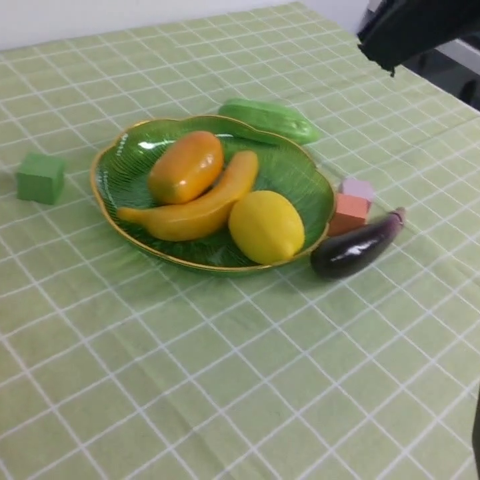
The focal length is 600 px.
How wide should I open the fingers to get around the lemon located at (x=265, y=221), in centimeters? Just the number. 6.4
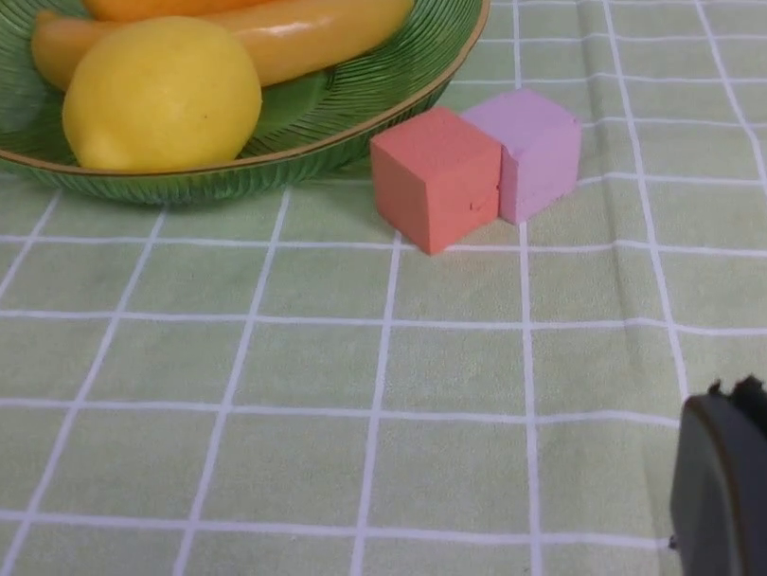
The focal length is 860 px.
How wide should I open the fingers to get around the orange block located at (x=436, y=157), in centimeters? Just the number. 5.4
